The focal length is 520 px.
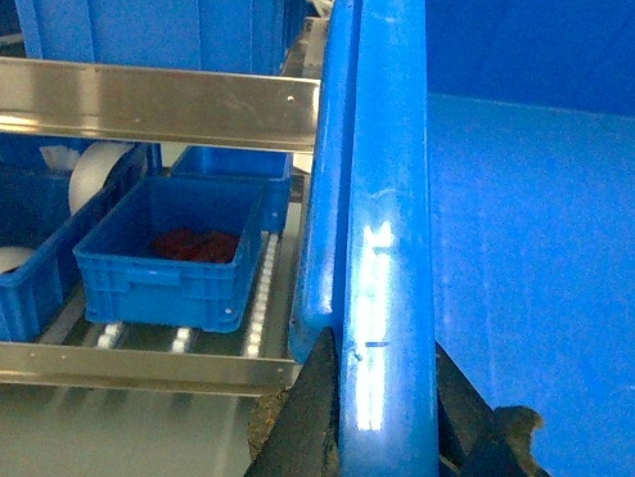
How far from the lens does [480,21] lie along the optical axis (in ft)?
0.854

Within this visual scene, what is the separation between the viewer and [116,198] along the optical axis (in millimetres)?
1317

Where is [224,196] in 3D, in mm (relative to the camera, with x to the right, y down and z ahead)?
(-234, -109, 1324)

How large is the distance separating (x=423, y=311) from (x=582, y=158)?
9.99 inches

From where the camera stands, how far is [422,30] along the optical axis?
0.119 meters

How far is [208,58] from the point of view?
0.671 m

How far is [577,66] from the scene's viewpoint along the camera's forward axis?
0.283 m

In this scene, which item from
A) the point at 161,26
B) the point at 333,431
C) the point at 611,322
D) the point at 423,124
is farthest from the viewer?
the point at 161,26

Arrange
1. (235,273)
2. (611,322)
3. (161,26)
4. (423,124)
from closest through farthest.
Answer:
(423,124), (611,322), (161,26), (235,273)

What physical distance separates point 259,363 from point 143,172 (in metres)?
0.730

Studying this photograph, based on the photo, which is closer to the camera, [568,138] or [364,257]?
[364,257]

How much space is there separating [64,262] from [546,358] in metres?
1.060

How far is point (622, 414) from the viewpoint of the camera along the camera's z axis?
9.29 inches

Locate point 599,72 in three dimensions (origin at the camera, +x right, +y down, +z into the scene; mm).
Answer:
(159, -94, 286)

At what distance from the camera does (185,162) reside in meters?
1.475

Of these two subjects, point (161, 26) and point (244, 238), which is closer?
point (161, 26)

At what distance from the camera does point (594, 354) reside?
24.9 centimetres

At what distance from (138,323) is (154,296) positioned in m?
0.089

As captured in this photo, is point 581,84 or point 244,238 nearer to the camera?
point 581,84

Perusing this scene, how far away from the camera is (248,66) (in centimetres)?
66.9

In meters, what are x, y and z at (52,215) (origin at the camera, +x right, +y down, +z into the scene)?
(-0.700, -0.062, 1.387)

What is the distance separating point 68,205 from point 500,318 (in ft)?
4.421

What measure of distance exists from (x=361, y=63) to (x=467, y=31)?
7.16 inches
